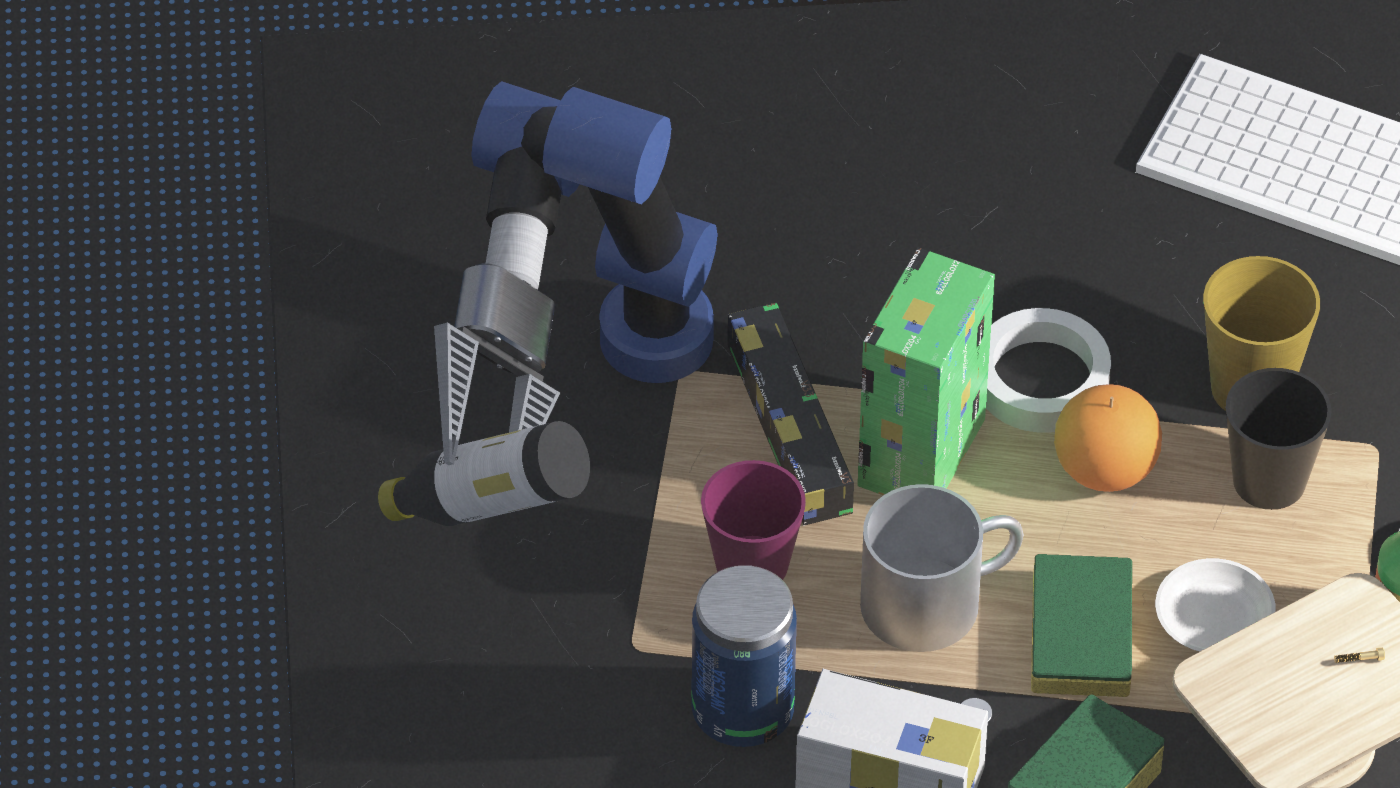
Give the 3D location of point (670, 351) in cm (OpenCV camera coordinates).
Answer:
(-2.2, -3.2, 454.6)

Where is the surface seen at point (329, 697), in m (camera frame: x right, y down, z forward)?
(-0.271, 0.222, 4.384)

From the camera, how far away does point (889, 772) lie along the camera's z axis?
427.6 cm

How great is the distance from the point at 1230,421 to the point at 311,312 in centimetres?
71.9

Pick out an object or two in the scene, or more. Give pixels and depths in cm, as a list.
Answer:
- bolt [1361, 656]: 430.6 cm

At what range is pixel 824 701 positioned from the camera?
4.296m

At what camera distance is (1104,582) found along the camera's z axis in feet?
14.502

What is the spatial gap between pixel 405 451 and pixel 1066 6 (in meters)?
0.693

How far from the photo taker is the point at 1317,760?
13.962 ft

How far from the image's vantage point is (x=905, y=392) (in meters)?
4.399

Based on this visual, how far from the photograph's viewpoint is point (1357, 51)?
479.3cm

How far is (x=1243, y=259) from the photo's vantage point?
451.8cm

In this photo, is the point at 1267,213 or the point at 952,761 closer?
the point at 952,761

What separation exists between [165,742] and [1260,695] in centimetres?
137.8

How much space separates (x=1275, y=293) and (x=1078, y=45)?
1.163 ft

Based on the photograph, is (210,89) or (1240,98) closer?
(1240,98)

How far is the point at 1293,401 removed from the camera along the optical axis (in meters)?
4.486
